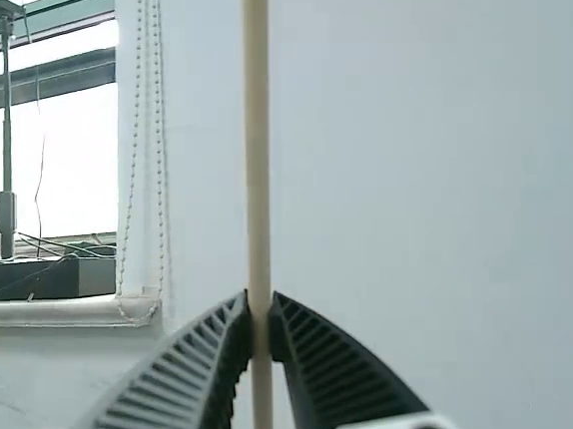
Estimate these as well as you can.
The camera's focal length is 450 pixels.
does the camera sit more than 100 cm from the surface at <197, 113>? nope
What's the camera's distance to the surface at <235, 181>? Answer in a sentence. It's roughly 50.3 cm from the lens.
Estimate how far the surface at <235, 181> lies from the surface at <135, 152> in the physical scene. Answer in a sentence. It comes to 12.9 cm.
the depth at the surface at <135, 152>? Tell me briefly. Depth: 53.4 cm.
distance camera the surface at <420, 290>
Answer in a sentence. It's roughly 43.9 cm from the lens.
